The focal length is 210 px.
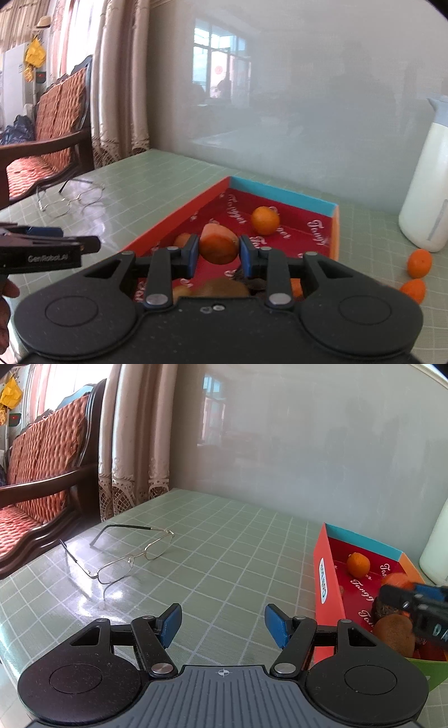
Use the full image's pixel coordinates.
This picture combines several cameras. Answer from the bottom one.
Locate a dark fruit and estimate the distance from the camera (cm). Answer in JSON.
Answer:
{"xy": [383, 610], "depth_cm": 18.4}

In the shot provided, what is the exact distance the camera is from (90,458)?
51.0 centimetres

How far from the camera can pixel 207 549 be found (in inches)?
11.61

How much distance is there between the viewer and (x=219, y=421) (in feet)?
1.526

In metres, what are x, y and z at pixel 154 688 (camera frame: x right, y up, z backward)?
(-0.020, -0.038, -0.050)

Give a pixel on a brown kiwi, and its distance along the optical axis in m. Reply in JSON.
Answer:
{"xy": [395, 634], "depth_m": 0.135}

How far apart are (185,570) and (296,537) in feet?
0.734

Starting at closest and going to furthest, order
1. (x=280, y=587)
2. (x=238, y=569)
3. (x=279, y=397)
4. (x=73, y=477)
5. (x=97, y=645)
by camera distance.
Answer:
(x=97, y=645), (x=280, y=587), (x=238, y=569), (x=279, y=397), (x=73, y=477)

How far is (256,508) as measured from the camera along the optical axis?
475mm

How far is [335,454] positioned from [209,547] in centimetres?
37.4

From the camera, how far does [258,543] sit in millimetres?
332

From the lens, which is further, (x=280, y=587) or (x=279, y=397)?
(x=279, y=397)

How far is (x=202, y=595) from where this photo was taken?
218 millimetres

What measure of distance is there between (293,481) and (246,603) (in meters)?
0.376

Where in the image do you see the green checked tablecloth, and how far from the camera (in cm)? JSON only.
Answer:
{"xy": [213, 543], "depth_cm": 31.4}

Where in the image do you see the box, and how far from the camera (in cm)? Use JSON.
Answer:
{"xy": [326, 576], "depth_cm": 20.4}

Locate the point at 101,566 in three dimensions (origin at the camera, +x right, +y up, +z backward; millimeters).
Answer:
(-153, -11, -231)

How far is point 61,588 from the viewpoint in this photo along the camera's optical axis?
7.28 inches

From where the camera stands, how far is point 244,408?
42.6 cm

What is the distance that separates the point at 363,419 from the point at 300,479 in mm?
235

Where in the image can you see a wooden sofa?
[36, 476]

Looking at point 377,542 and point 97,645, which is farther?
point 377,542
